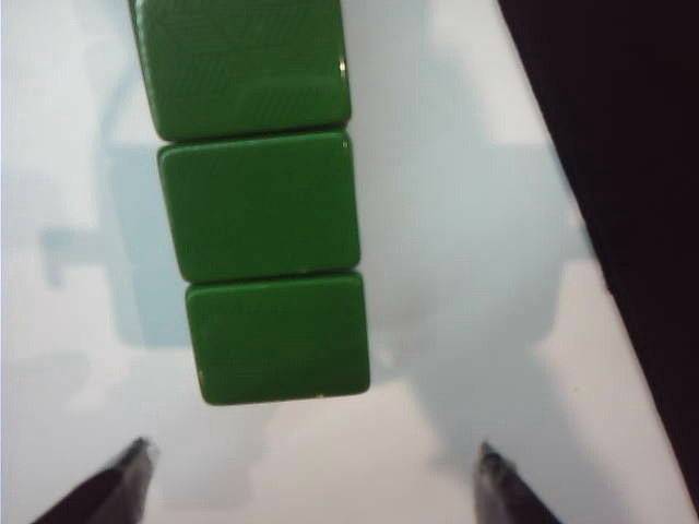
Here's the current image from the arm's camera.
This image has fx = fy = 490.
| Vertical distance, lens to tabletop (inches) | 6.2 |
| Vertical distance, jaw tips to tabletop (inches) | 3.0 |
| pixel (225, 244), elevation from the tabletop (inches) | 1.7 |
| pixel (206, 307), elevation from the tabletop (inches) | 1.7 |
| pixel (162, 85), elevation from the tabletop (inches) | 1.7 |
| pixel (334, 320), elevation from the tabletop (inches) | 1.8 |
